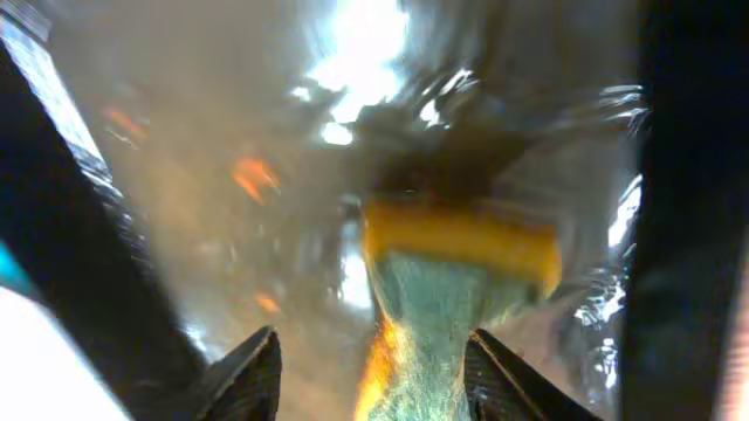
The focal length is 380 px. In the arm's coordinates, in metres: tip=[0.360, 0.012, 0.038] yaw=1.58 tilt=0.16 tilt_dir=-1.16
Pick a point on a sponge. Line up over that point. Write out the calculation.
Sponge: at (455, 253)
Where the gripper would land: (380, 300)
Gap right in the image ≈ 0.020 m
Gap up in the image ≈ 0.016 m
Image right, in the arm's axes = (cos(yaw), sin(yaw)) = (cos(1.58), sin(1.58)) = (-0.009, 1.000)
Image up, in the arm's axes = (-sin(yaw), cos(yaw)) = (-1.000, -0.009)
Move = gap right × image right + gap up × image up = 0.020 × (-0.009, 1.000) + 0.016 × (-1.000, -0.009) = (-0.016, 0.020) m
New position = tip + move = (0.360, 0.012) + (-0.016, 0.020) = (0.344, 0.032) m
Distance to move = √((-0.016)² + 0.020²) = 0.026 m
Lined up before the move (within 0.02 m)? 0.026 ≥ 0.02, so no
